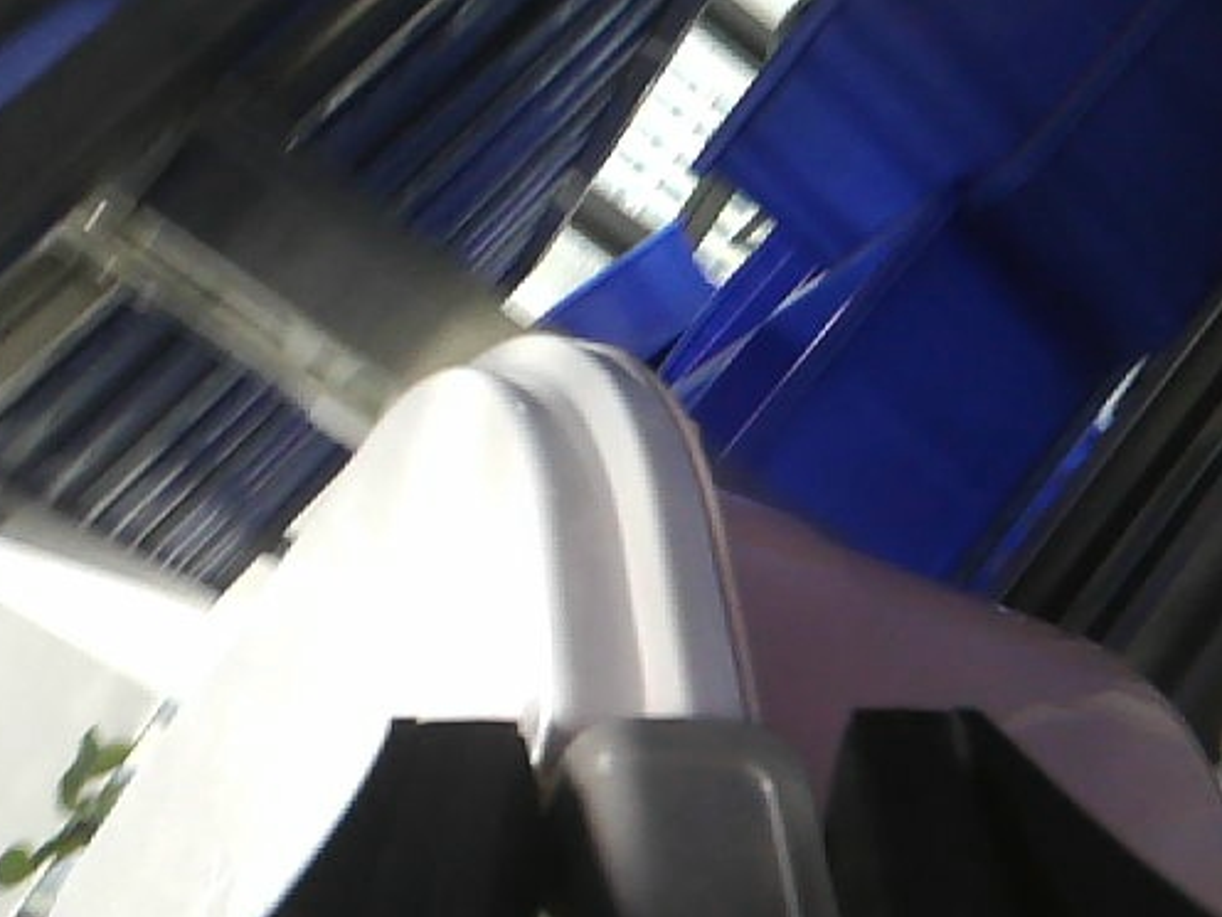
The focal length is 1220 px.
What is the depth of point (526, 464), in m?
0.159
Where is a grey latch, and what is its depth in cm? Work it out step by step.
Pixel: (686, 903)
Edges: (550, 915), (836, 906)
Apparent span = sqrt((836 - 550)^2 + (915 - 906)^2) = 286 px
Real span: about 2.5 cm
Depth = focal length * real span / apparent span = 1220 * 2.5 / 286 = 10.7 cm
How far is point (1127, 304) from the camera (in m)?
0.836
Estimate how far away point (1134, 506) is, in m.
0.732
